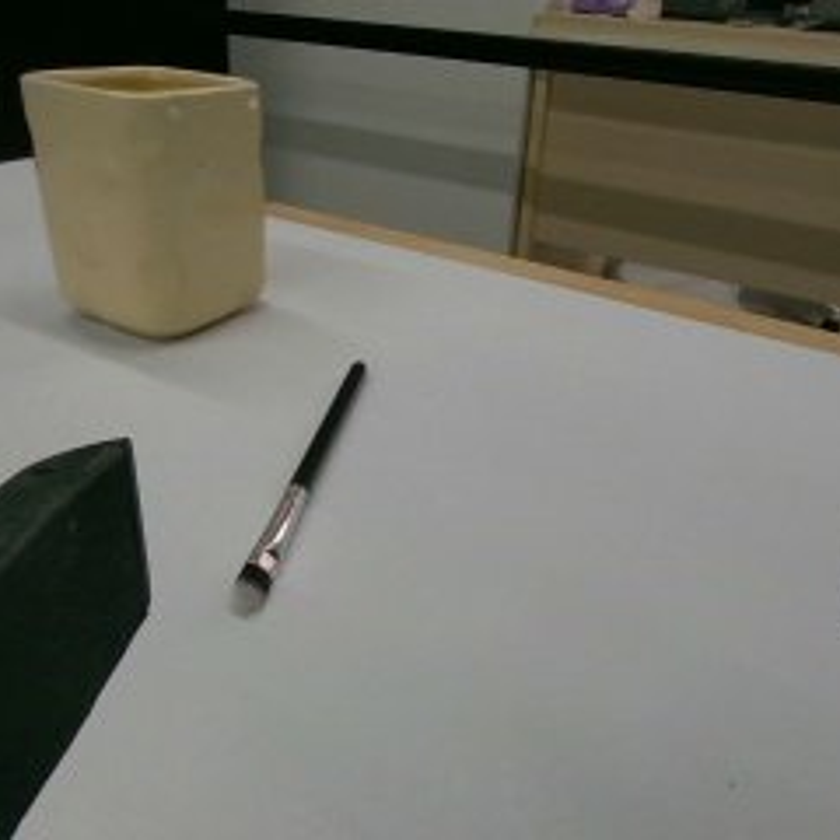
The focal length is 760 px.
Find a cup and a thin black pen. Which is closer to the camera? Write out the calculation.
Cup: pixel (145, 131), depth ≈ 30.5 cm
Thin black pen: pixel (267, 554), depth ≈ 22.3 cm
Comparison: 22.3 < 30.5
Closer to the camera: thin black pen
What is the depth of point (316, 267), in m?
0.461
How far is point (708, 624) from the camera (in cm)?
21.5
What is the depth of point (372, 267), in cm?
46.7
